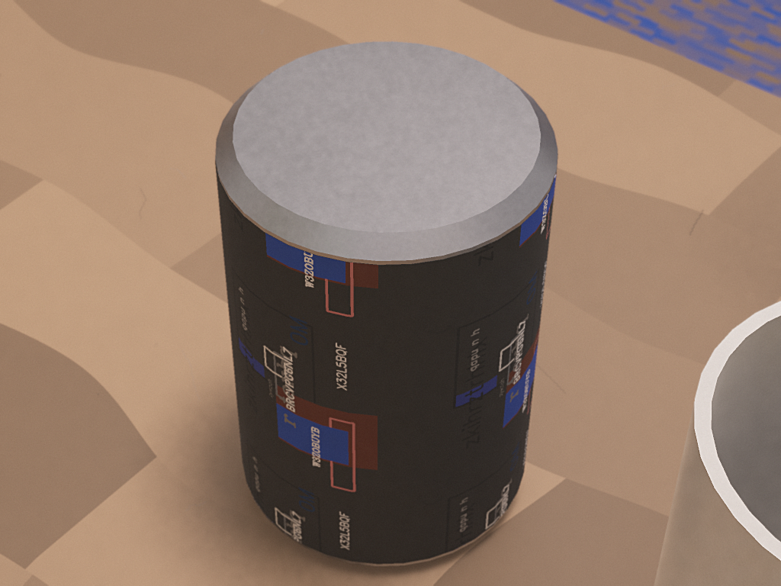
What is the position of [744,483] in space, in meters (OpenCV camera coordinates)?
(0.076, 0.041, 0.329)

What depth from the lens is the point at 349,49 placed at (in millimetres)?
350

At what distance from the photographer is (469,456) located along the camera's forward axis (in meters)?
0.36

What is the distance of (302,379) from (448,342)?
0.04m

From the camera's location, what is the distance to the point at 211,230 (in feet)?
1.54

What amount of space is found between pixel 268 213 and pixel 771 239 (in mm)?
212

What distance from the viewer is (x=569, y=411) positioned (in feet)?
1.37

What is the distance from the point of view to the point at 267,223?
0.31m

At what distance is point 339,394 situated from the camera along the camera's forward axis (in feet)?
1.10

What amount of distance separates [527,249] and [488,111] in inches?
1.31

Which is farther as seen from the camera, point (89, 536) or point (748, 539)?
point (89, 536)

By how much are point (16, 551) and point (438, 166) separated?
0.497ft

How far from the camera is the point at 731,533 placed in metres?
0.26

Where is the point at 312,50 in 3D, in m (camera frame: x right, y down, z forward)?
(-0.027, -0.085, 0.539)

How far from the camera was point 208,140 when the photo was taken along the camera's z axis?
502 mm

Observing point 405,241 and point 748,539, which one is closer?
point 748,539

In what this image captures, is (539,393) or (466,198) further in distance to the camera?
(539,393)
